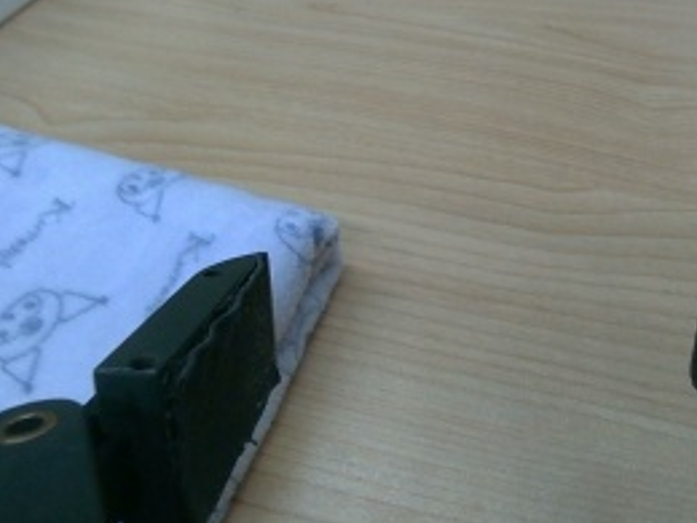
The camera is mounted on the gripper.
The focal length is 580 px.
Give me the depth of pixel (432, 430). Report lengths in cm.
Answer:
Roughly 14.6 cm from the viewpoint.
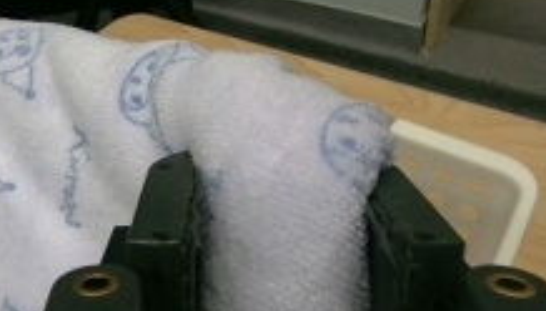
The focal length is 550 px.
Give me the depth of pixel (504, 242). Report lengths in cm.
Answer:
Roughly 20.6 cm from the viewpoint.
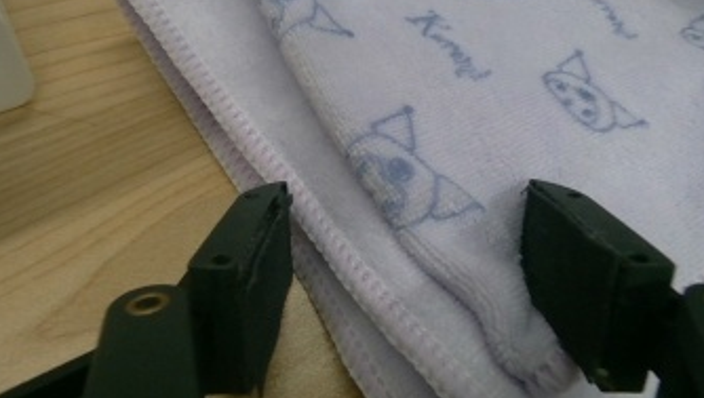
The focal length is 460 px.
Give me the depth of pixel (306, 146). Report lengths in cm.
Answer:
Roughly 9.4 cm from the viewpoint.
